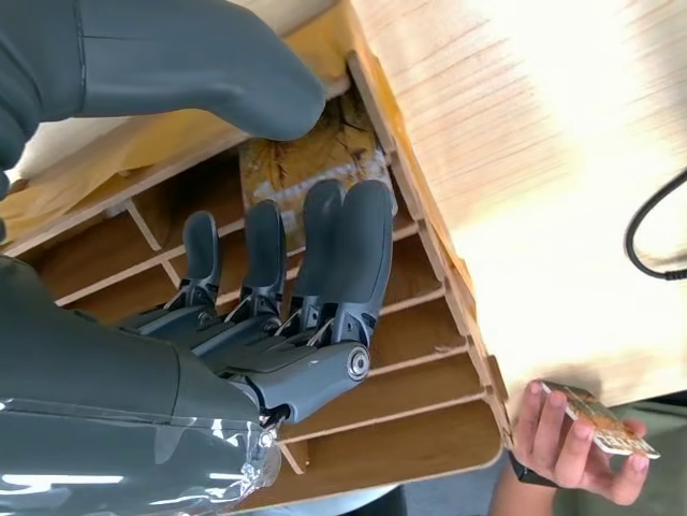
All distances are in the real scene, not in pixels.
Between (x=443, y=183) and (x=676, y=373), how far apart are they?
323mm

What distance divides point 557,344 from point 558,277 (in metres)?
0.086

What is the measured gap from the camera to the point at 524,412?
0.450 meters

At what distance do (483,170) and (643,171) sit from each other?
0.091 meters

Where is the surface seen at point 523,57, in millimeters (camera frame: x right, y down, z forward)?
(85, -95, 231)

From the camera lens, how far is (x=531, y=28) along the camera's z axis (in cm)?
22.1

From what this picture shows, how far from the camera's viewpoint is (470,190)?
289mm

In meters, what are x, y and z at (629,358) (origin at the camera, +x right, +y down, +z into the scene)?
(0.245, 0.086, 0.424)

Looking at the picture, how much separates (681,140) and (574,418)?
231 millimetres

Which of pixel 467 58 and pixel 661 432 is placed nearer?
pixel 467 58

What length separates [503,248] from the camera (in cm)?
32.6

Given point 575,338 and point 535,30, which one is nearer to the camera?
point 535,30

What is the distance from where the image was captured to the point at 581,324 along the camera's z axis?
0.388m

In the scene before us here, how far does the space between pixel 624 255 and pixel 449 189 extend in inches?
5.46

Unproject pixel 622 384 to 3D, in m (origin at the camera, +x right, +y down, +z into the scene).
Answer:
(0.256, 0.116, 0.455)

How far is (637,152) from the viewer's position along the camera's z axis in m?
0.271

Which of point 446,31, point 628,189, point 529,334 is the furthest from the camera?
point 529,334

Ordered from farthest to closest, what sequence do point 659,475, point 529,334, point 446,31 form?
point 659,475 > point 529,334 > point 446,31

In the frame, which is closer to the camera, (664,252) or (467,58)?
(467,58)

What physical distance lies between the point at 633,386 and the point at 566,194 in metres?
0.266

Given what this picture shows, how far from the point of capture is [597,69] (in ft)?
0.774

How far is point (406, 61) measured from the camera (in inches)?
9.06

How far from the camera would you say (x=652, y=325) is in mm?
390
